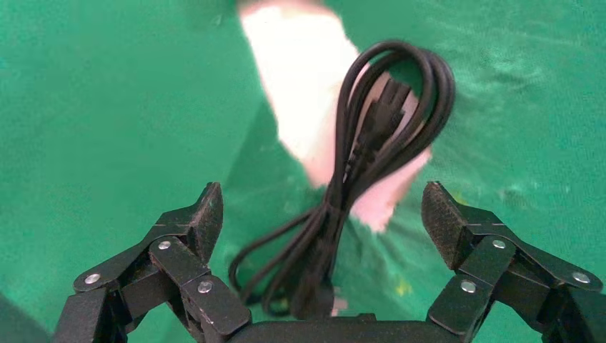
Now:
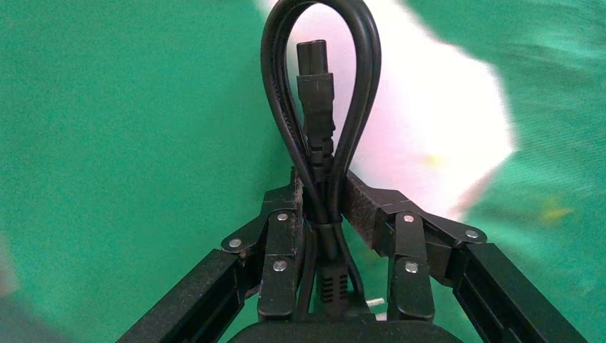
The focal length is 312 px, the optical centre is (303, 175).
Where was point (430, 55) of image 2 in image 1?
[319, 87]
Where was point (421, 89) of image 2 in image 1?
[314, 116]
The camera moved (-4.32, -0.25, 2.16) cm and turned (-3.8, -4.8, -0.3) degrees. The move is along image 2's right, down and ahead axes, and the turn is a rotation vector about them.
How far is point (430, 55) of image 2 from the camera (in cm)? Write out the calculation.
Same point in image 1: (319, 87)
Lens distortion: small
Without the rotation = (319, 87) rotated by (3.8, 4.8, 0.3) degrees = (347, 64)
Shift in x = 347 - 430 = -83 px
Pixels from centre = 347 - 303 = 44 px
Depth = (focal length * move right - pixels from centre * move ahead) / shift = (312 * (-4.32) - 44 * 2.16) / (-83) = (-1347.84 - 95.04) / (-83) = -1442.88 / (-83) = 17.4 cm
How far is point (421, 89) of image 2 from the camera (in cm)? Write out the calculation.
Same point in image 1: (314, 116)
Lens distortion: small
Without the rotation = (314, 116) rotated by (3.8, 4.8, 0.3) degrees = (341, 94)
Shift in x = 341 - 421 = -80 px
Pixels from centre = 341 - 303 = 38 px
Depth = (focal length * move right - pixels from centre * move ahead) / shift = (312 * (-4.32) - 38 * 2.16) / (-80) = (-1347.84 - 82.08) / (-80) = -1429.92 / (-80) = 17.9 cm
